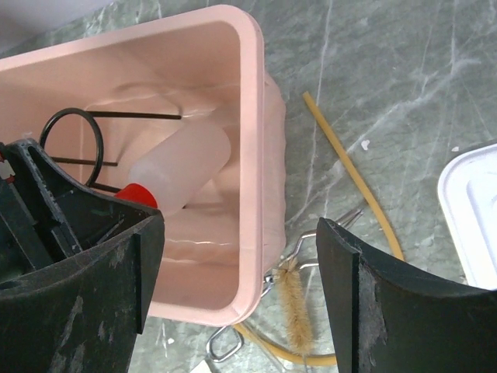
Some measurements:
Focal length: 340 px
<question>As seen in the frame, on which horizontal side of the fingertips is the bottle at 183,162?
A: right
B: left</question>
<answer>B</answer>
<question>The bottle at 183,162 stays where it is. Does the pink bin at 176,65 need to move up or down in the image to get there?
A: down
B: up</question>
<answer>A</answer>
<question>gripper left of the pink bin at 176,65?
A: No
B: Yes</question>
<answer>A</answer>
